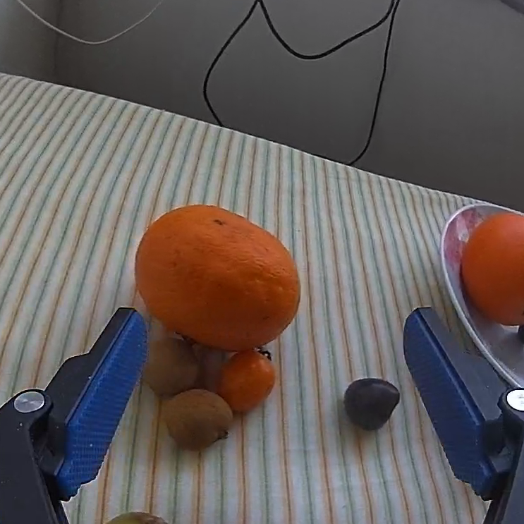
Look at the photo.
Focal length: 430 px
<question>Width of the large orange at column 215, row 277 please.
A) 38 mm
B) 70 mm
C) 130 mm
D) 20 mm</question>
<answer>B</answer>
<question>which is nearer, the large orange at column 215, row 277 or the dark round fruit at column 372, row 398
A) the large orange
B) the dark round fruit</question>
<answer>A</answer>
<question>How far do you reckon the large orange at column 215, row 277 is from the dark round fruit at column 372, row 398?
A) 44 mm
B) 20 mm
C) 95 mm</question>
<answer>C</answer>
